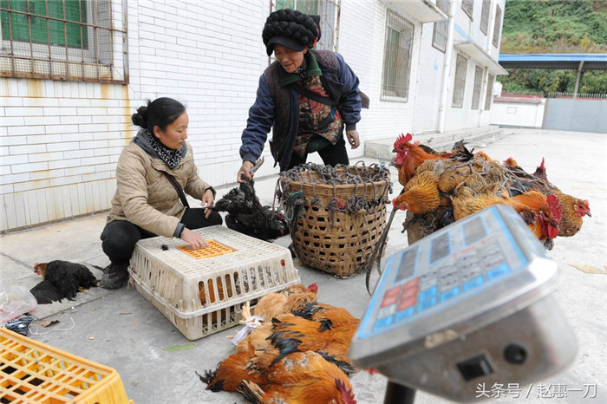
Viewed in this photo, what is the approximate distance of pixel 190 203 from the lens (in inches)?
194

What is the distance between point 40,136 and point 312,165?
252cm

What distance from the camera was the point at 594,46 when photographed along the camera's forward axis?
38594 millimetres

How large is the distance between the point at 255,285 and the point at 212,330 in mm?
354

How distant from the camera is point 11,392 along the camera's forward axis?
1294 mm

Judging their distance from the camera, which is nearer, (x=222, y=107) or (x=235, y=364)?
(x=235, y=364)

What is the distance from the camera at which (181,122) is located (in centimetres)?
271

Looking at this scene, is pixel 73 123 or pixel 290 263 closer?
pixel 290 263

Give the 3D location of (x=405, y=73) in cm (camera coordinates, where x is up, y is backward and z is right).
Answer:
(377, -1175, 299)

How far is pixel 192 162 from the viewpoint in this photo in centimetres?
311

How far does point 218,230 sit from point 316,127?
118cm

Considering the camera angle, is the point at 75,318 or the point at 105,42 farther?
the point at 105,42

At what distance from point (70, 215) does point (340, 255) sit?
112 inches

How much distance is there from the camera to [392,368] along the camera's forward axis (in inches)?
23.9

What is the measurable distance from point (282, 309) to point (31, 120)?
3.01 m

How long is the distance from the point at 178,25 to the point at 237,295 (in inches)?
147

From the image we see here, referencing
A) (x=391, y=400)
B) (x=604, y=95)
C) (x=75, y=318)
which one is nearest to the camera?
(x=391, y=400)

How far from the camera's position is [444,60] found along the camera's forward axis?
48.1 feet

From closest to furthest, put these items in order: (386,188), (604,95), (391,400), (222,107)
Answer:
(391,400) < (386,188) < (222,107) < (604,95)

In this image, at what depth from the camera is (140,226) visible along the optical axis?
8.61 feet

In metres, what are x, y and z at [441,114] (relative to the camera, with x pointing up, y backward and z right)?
(3.26, -15.00, 5.18)

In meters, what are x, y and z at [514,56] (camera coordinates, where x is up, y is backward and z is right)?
(10.90, -30.09, 15.85)

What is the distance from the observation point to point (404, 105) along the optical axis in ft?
39.3
